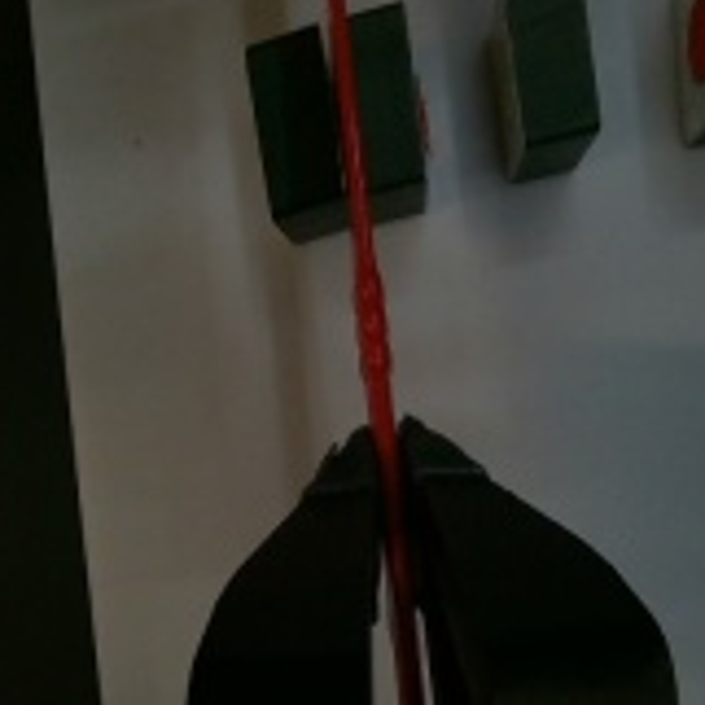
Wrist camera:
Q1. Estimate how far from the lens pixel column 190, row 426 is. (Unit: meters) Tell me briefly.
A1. About 0.220 meters.

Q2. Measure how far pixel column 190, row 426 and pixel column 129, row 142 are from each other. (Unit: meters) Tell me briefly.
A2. approx 0.072 meters

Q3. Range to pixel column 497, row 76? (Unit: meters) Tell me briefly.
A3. Maybe 0.205 meters.

